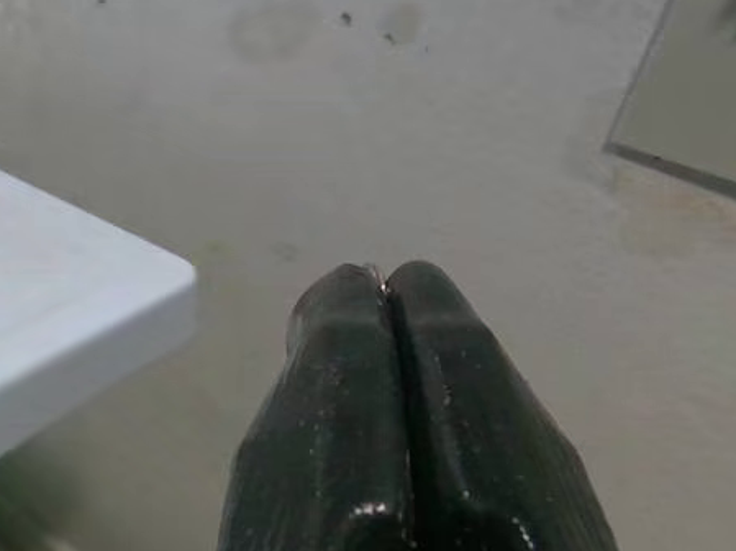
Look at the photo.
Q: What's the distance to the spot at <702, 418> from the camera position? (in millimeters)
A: about 392 millimeters
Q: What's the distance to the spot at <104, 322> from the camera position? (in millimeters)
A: about 326 millimeters
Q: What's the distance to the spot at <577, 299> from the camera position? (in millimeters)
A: about 403 millimeters
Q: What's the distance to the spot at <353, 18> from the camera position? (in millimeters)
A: about 416 millimeters
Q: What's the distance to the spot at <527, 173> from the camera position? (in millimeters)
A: about 394 millimeters
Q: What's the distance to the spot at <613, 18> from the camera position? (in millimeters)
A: about 344 millimeters
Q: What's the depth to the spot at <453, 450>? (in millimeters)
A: about 62 millimeters
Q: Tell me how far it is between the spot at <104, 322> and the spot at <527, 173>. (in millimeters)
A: about 248 millimeters
